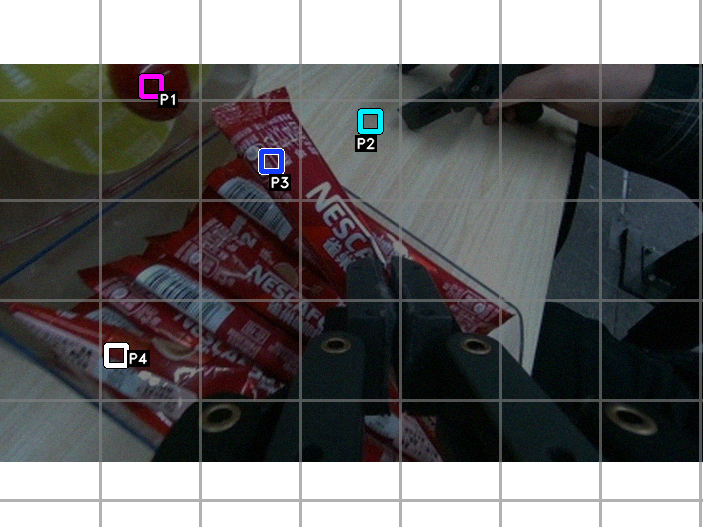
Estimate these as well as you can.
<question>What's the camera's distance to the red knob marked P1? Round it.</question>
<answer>8 centimeters</answer>
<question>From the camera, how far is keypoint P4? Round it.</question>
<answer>10 centimeters</answer>
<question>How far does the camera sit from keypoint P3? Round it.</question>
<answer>11 centimeters</answer>
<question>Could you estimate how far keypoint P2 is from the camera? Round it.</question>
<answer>32 centimeters</answer>
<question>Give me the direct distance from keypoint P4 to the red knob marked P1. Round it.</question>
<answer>7 centimeters</answer>
